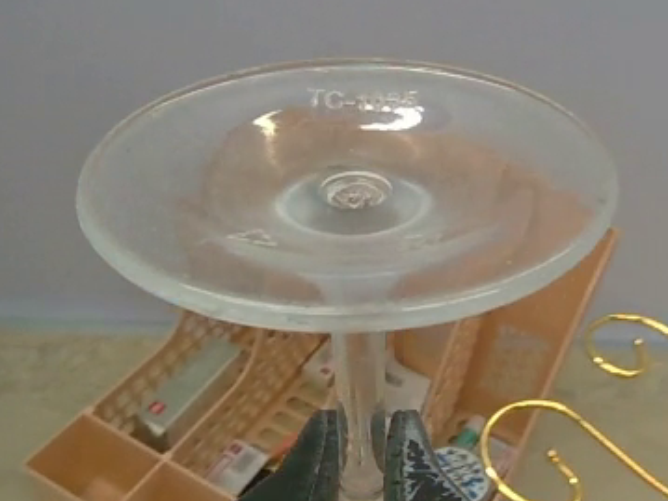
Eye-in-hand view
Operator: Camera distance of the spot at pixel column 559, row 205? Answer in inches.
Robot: Roughly 3.9 inches.
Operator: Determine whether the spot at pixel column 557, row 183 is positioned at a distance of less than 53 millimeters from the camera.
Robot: No.
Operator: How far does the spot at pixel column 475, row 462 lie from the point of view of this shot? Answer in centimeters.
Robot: Roughly 59.9 centimeters.
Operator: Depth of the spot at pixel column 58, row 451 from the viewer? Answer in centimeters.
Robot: Roughly 57.8 centimeters.
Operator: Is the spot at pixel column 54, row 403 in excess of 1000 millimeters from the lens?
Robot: No.
